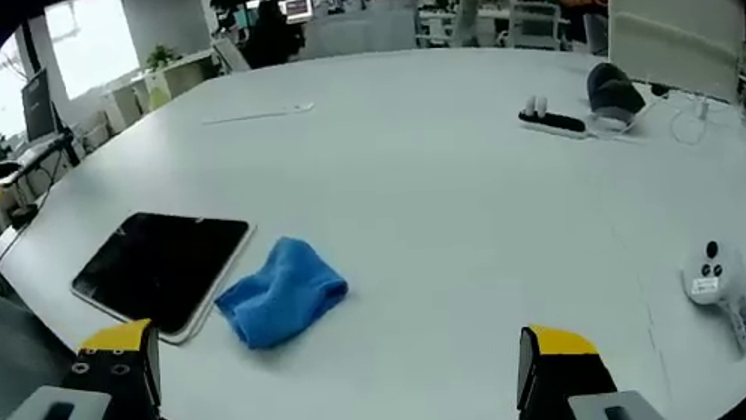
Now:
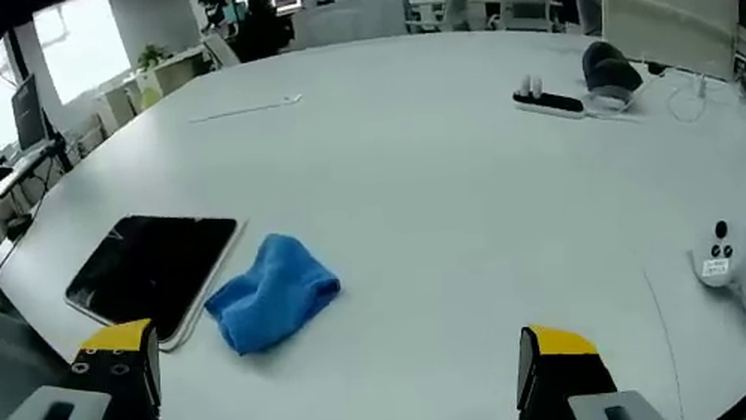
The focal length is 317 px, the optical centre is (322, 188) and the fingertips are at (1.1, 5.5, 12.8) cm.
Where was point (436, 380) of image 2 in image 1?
[438, 381]
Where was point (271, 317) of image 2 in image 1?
[278, 317]
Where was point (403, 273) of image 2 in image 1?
[409, 280]
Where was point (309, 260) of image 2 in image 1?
[319, 263]
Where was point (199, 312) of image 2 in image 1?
[210, 308]
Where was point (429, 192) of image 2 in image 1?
[435, 205]
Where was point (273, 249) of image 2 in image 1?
[284, 252]
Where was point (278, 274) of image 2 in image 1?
[288, 276]
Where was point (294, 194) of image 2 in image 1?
[304, 200]
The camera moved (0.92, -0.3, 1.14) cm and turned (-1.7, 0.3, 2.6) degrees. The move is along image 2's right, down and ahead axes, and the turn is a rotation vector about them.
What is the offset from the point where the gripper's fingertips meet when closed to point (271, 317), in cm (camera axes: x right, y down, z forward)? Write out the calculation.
Same point in image 1: (278, 317)
Lens distortion: too large to triangulate
Depth by eye ≈ 20.4 cm
Right of the camera ≈ -3.5 cm
Down from the camera ≈ 8.9 cm
Offset = (right, down, depth) − fingertips = (-3.5, 8.9, 20.4) − (1.1, 5.5, 12.8) = (-4.6, 3.4, 7.6) cm
Between the fingers? no
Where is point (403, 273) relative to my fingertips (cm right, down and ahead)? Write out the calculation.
Same point in image 1: (409, 280)
Lens distortion: small
With the camera's turn undone = (409, 280) rotated by (1.7, -0.3, -2.6) degrees = (410, 266)
Shift in x = 410 − 403 = 7 px, too small to triangulate
Depth by eye ≈ 23.9 cm
Right of the camera ≈ 6.5 cm
Down from the camera ≈ 6.7 cm
Offset = (right, down, depth) − fingertips = (6.5, 6.7, 23.9) − (1.1, 5.5, 12.8) = (5.4, 1.2, 11.1) cm
Between the fingers? no
